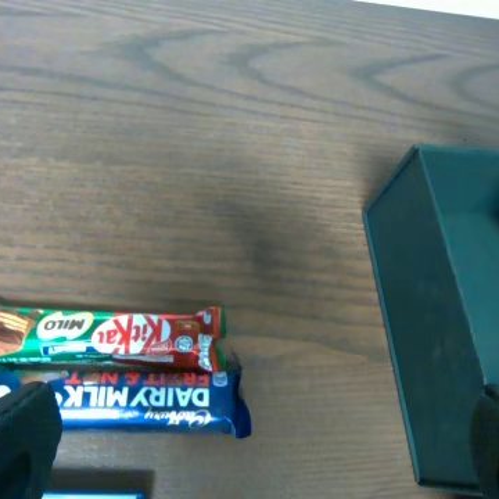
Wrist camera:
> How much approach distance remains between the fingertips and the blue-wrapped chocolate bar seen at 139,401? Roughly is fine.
10 cm.
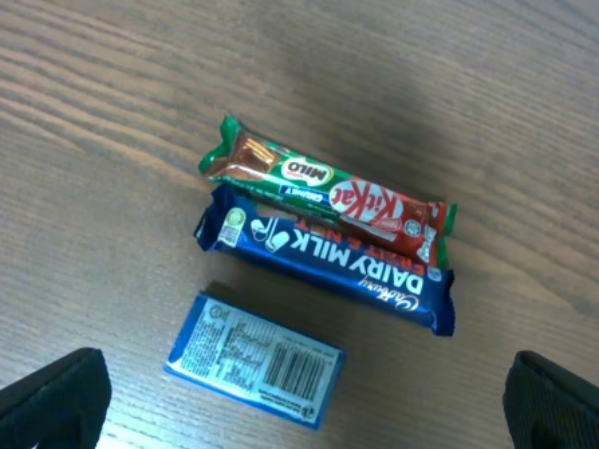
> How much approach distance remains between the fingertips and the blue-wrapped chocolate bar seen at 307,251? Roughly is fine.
12 cm.
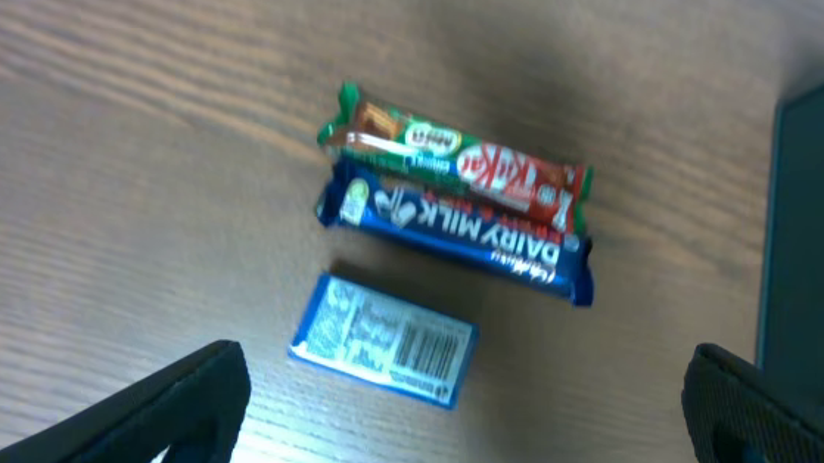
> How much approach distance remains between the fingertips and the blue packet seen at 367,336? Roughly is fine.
9 cm.
